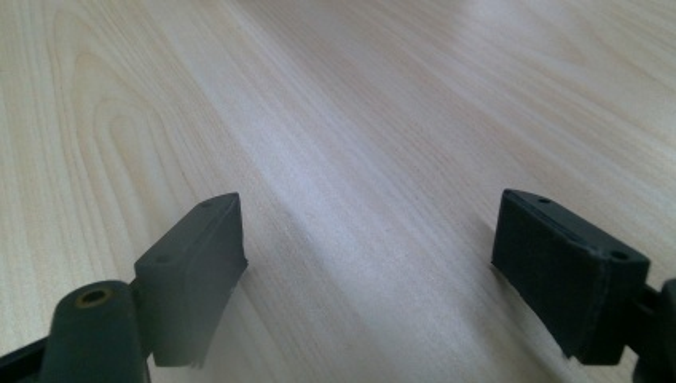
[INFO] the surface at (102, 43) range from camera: 16.5 centimetres.
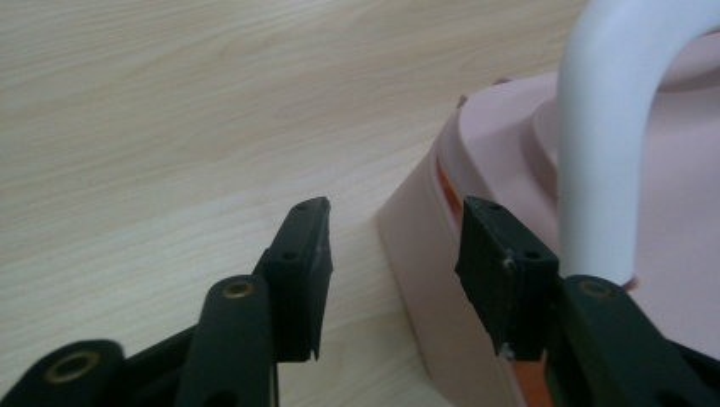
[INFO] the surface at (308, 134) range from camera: 27.9 centimetres.
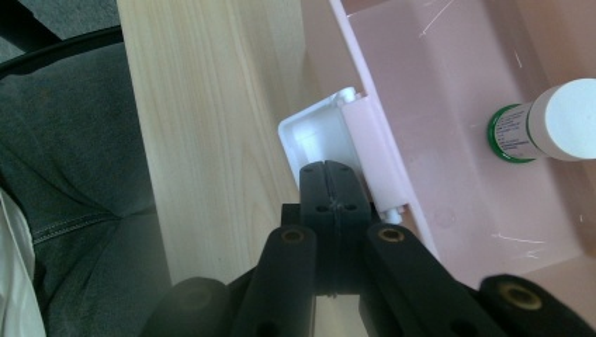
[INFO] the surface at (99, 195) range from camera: 31.7 centimetres.
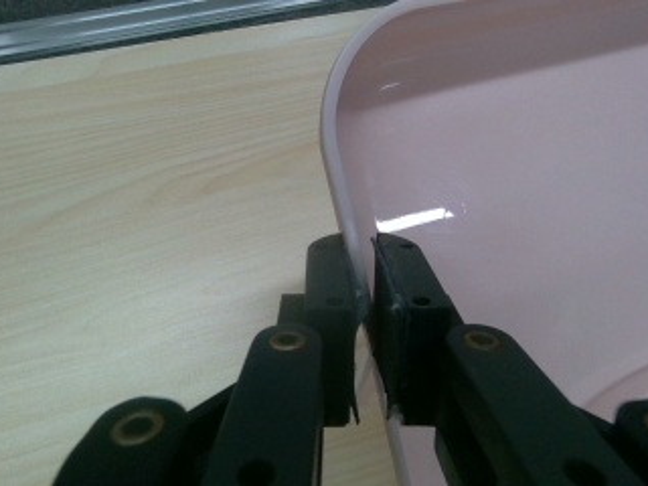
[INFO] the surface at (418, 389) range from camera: 8.2 centimetres.
